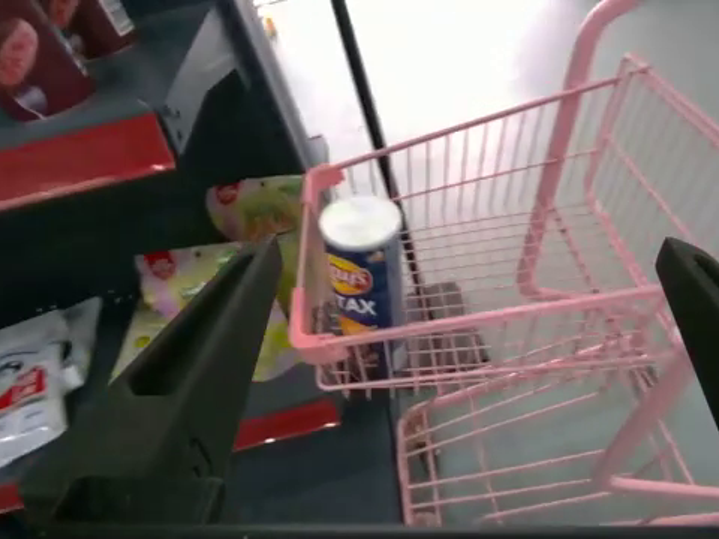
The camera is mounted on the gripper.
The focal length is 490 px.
Set the gripper width for the white lid @ 360,222: how wide is it?
1: 6.8 cm
2: 11.6 cm
1

